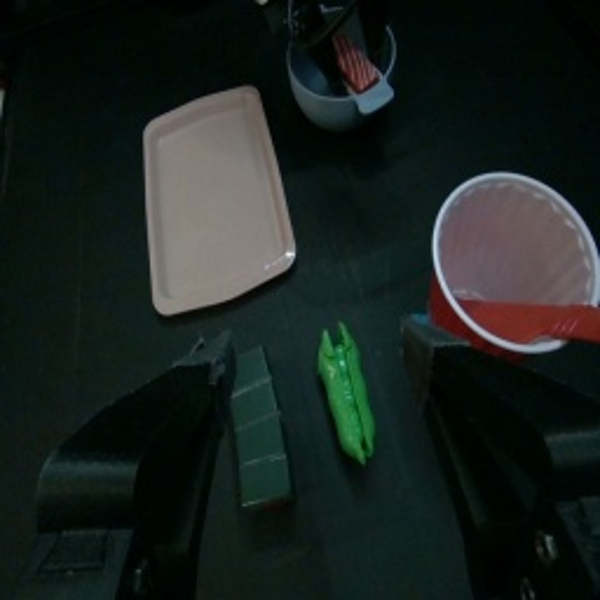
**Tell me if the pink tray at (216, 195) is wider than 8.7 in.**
Nope

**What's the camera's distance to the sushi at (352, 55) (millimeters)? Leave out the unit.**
379

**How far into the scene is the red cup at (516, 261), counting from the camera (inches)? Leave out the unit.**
11.1

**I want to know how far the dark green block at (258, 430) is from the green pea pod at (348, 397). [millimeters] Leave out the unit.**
74

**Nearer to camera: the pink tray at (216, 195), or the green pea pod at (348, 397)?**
green pea pod

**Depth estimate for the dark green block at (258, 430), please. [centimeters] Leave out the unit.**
28.3

